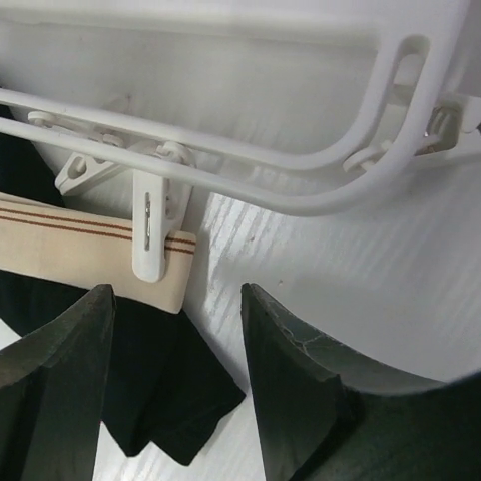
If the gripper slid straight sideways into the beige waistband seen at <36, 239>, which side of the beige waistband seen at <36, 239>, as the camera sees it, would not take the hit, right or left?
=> left
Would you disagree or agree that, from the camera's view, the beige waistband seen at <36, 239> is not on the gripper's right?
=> agree
